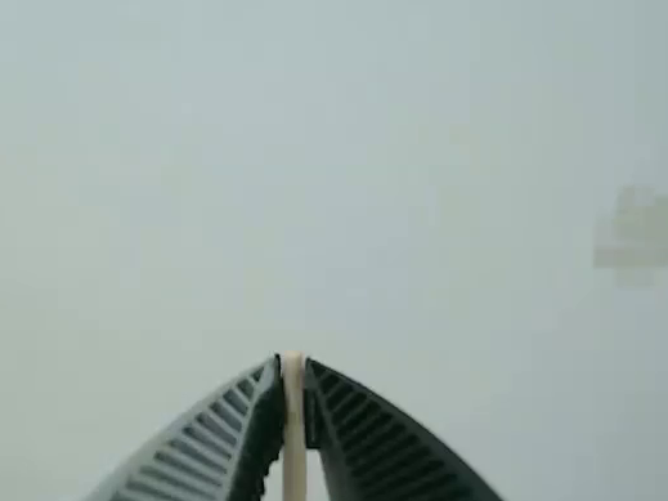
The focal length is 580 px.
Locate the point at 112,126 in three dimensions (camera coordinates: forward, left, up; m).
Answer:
(0.453, 0.169, 0.094)

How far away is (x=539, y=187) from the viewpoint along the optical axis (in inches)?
19.17

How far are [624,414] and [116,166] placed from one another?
491 millimetres

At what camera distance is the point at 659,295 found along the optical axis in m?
0.51

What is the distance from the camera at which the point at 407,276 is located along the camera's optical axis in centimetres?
48.9

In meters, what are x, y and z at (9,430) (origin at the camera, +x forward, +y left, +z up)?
(0.476, 0.265, -0.148)

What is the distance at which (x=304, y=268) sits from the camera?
48.0 centimetres

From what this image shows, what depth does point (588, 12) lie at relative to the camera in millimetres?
466

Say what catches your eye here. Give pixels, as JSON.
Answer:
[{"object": "held chopstick", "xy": [294, 474]}]

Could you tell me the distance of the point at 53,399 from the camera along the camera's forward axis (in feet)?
1.56

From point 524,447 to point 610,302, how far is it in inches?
5.99

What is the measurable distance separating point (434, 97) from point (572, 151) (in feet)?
0.41

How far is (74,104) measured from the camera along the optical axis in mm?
448

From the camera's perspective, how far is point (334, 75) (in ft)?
1.51

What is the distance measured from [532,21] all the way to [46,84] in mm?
376
